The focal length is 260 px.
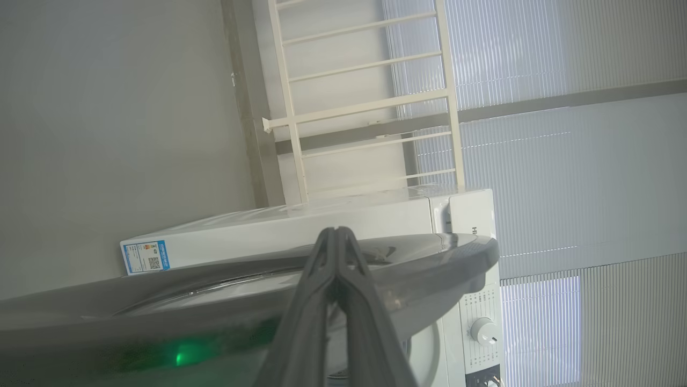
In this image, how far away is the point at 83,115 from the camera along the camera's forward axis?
1.726 ft

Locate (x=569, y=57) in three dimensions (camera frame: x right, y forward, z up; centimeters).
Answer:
(90.5, 99.7, 52.0)

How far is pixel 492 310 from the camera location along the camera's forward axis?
1.587ft

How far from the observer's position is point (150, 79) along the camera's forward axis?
2.357 ft

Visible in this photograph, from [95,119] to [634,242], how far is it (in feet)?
6.225

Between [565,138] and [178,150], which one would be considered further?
[565,138]

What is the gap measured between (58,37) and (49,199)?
1.084ft

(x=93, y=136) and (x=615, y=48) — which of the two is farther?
(x=615, y=48)

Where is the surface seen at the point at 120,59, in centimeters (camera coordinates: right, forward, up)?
(-55.9, 63.0, 32.4)

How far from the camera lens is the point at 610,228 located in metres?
1.071

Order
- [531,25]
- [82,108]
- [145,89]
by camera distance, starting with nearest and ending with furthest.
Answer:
[82,108] → [145,89] → [531,25]

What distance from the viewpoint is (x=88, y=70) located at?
54.5 cm

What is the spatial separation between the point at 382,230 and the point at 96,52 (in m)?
0.752

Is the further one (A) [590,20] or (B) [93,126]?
(A) [590,20]

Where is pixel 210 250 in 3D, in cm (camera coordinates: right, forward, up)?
(-26.8, 52.6, -12.6)

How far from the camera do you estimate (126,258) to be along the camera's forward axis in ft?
1.809

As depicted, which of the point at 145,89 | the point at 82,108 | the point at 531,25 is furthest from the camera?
the point at 531,25

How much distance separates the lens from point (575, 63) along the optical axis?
0.995m

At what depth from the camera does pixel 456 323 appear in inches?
19.07

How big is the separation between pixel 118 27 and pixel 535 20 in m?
1.387

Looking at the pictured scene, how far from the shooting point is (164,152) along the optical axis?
0.743 m

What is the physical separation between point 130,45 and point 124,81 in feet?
0.371

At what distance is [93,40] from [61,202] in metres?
0.380
